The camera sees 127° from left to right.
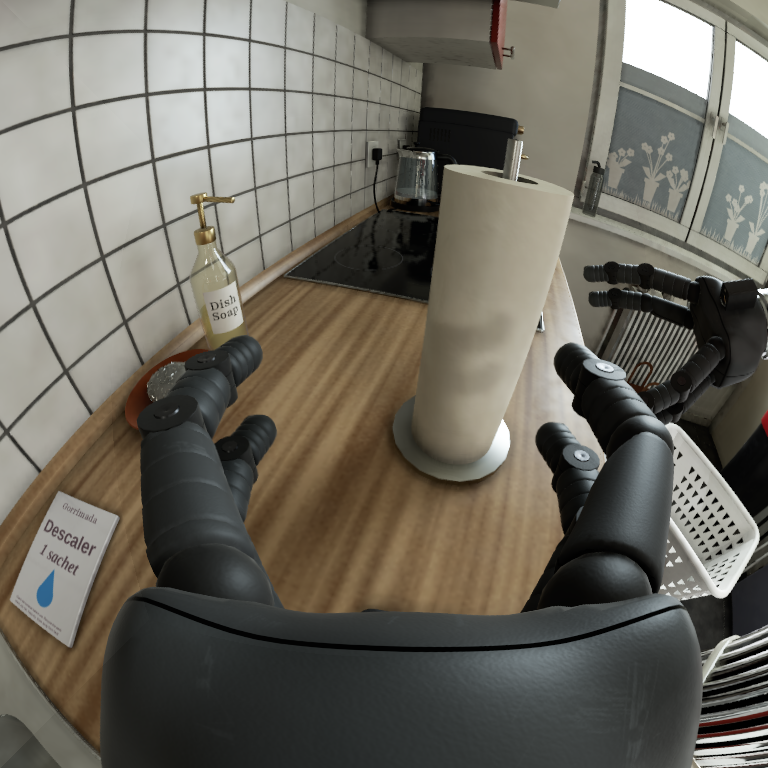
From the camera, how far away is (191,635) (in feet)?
0.086

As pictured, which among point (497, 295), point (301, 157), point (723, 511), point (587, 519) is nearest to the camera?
point (587, 519)

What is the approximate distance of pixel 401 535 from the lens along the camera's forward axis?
283 mm

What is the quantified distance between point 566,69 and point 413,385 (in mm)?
1548

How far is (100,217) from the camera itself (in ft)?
0.884

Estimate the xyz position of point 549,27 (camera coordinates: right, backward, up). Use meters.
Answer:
(0.679, -0.756, 1.462)

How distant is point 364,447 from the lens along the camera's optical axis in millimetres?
354

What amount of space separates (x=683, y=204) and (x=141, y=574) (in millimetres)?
2176

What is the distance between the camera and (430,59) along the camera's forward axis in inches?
32.12

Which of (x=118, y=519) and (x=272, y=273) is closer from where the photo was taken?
(x=118, y=519)

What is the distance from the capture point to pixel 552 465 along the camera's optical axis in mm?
124

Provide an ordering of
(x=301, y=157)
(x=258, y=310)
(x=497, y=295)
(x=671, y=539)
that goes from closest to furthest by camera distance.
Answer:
(x=497, y=295) < (x=258, y=310) < (x=301, y=157) < (x=671, y=539)

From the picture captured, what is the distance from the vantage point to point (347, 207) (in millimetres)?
880

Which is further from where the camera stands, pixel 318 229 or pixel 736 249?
pixel 736 249

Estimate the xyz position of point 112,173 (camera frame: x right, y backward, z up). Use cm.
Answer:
(-31.3, -26.1, 24.3)

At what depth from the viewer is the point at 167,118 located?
291 millimetres

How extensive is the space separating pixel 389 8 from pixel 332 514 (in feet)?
3.736

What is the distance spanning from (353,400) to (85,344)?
340 mm

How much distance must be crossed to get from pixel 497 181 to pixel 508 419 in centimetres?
28.6

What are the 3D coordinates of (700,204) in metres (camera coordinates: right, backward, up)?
(1.551, -1.028, 0.880)

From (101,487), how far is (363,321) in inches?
16.94

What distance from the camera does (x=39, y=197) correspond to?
7.28 inches

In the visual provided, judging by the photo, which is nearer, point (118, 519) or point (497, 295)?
point (497, 295)
